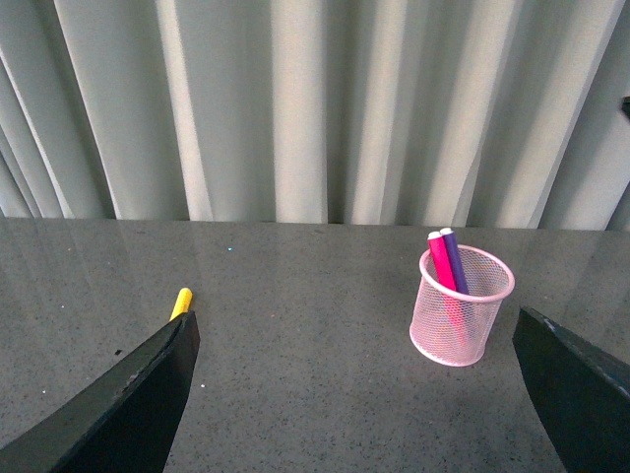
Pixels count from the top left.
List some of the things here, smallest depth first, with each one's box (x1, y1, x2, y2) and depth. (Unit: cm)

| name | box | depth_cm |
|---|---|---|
| purple marker | [440, 228, 470, 295] | 37.0 |
| pink marker | [427, 232, 457, 291] | 37.1 |
| pink mesh cup | [410, 245, 515, 367] | 38.4 |
| gray curtain | [0, 0, 630, 230] | 60.5 |

